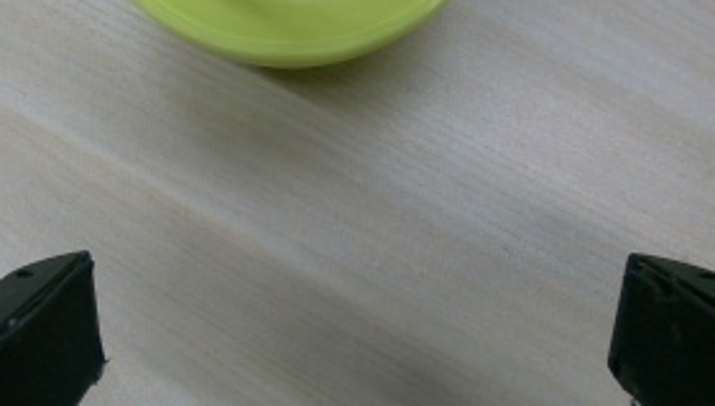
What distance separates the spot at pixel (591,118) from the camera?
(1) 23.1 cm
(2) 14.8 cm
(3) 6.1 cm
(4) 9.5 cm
(2)

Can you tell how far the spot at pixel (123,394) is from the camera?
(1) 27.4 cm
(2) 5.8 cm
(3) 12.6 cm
(3)

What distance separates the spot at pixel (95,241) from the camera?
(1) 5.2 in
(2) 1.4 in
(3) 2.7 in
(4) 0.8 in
(1)

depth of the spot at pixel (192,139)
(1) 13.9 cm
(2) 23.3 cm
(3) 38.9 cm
(1)

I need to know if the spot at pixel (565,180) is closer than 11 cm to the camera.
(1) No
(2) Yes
(1)

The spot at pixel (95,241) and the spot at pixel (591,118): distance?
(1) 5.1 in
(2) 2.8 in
(1)

